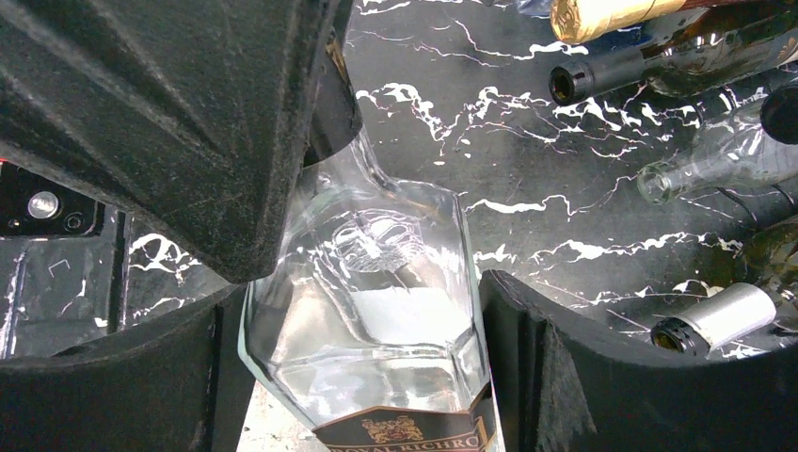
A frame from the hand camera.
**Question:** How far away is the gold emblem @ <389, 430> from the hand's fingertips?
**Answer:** 53 millimetres away.

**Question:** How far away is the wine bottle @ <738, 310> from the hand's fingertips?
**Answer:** 243 millimetres away.

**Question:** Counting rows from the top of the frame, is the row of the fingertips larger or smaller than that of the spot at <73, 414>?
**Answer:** The row number is smaller for the fingertips.

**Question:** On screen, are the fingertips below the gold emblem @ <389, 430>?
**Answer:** No.

